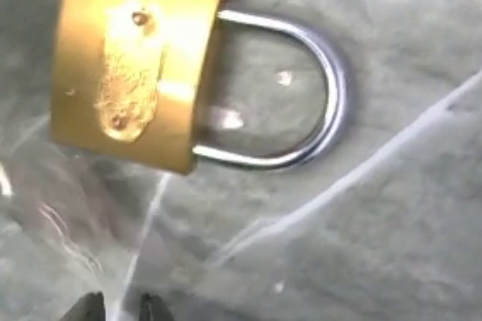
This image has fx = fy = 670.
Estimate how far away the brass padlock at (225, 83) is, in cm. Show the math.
Real size ≈ 5.8 cm
Edge pixels: (54, 53), (346, 105)
Size in the image = √((346 − 54)² + (105 − 53)²) = 297 px
Depth = focal length × real size / size in the image = 670 × 5.8 / 297 = 13.1 cm
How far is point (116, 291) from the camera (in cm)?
16.0
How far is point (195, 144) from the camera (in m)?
0.135
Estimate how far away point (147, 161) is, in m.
0.134
